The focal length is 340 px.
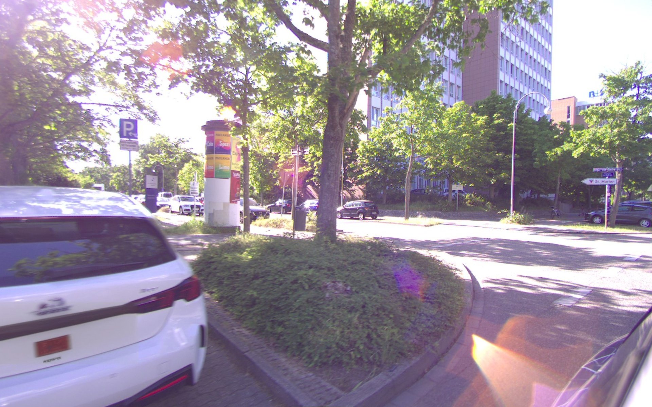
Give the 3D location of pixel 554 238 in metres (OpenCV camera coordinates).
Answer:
(9.39, 1.52, 13.59)

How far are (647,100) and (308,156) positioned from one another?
2623 centimetres

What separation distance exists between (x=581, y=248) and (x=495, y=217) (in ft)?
48.7

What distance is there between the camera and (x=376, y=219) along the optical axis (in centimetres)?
2382

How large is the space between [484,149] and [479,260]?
21.8 meters

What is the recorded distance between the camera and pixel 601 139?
18629 millimetres

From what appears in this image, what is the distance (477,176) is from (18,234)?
27.7m

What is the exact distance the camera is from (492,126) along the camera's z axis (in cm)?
2852

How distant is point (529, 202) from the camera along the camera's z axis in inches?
1406

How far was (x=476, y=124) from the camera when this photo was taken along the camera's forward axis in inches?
1073

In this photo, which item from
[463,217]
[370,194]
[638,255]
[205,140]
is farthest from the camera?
[370,194]

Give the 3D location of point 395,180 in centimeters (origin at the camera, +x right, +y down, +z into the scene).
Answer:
(682, -173, 3113)

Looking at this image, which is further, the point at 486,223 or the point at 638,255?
the point at 486,223

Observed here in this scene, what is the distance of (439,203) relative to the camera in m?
27.2

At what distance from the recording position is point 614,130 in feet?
61.4

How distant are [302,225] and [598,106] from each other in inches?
698

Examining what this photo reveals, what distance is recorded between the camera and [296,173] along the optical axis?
129 feet

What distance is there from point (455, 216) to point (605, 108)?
36.2 ft

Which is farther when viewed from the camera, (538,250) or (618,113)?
(618,113)

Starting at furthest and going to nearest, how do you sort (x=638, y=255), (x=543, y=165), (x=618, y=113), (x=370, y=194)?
(x=370, y=194) → (x=543, y=165) → (x=618, y=113) → (x=638, y=255)

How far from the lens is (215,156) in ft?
40.8

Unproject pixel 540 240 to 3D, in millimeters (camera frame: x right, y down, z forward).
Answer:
(8268, 1503, 12742)

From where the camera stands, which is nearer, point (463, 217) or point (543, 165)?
point (463, 217)
